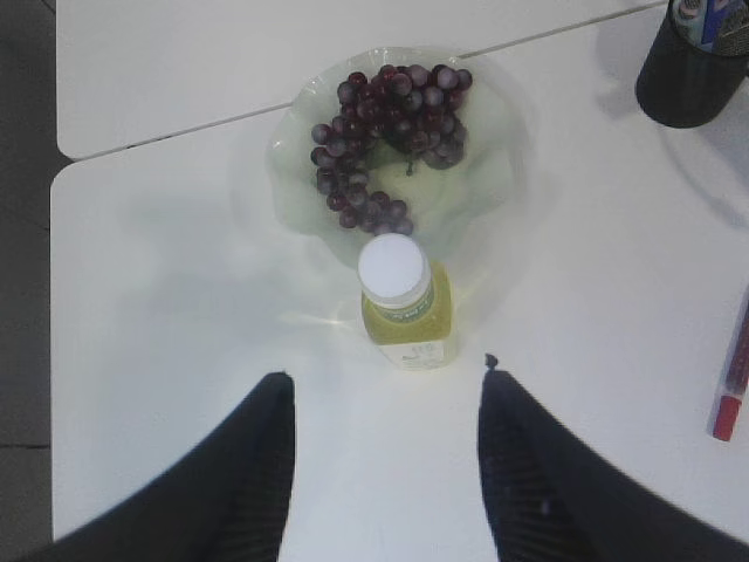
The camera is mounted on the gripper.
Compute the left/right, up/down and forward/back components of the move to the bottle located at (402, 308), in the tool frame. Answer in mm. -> You'd move 12 mm right, 73 mm down and 202 mm forward.
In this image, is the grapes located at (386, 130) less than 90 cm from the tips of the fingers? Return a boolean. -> true
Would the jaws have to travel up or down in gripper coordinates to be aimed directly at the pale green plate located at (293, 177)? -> Go down.
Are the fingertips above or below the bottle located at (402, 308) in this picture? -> In the picture, the fingertips are below the bottle located at (402, 308).
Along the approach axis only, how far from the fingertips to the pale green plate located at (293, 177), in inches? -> That'd be 17.0 in.
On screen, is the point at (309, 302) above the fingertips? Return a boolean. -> True.
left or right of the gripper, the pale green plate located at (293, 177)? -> Left.
